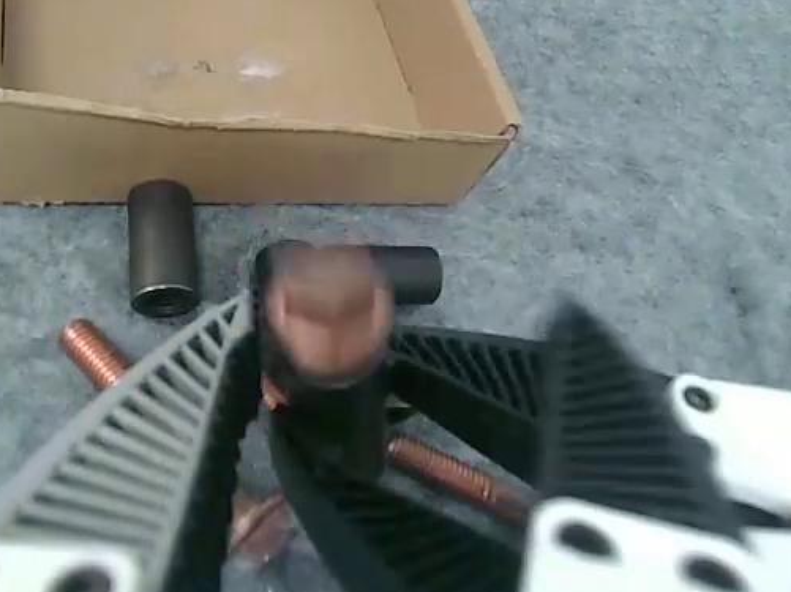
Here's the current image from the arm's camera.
I need the width of the copper-coloured bolt at column 329, row 303.
1: 2.1 cm
2: 1.1 cm
1: 2.1 cm
Is it the copper bolt at column 416, row 457 or the cardboard box that's farther from the camera?
1: the cardboard box
2: the copper bolt
1: the cardboard box
Please estimate how far the cardboard box at column 149, row 7 lies from the copper-coloured bolt at column 329, row 303.
1: 3.9 cm
2: 21.3 cm
3: 12.1 cm
4: 6.9 cm
2: 21.3 cm
